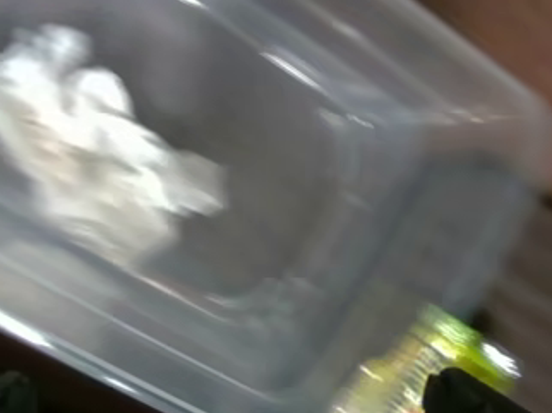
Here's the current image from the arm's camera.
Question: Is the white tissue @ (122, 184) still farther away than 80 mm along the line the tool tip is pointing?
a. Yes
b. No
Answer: a. Yes

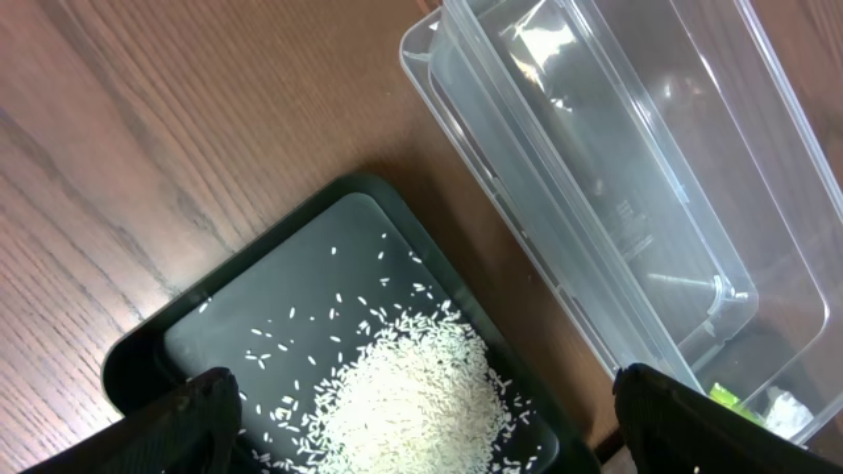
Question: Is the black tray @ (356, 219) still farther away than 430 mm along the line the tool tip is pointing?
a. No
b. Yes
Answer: a. No

